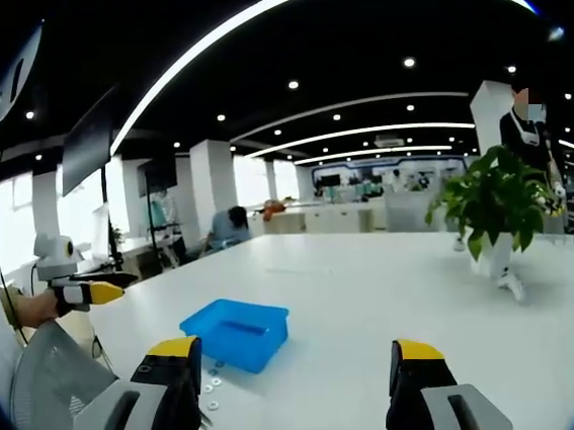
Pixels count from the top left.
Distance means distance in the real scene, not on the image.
Euclidean distance pixel (165, 400) to pixel (472, 309): 0.487 metres
the container located at (236, 333) distance to camera: 0.350 metres
camera range gap pixel (150, 262) over pixel (146, 323): 1.897 metres
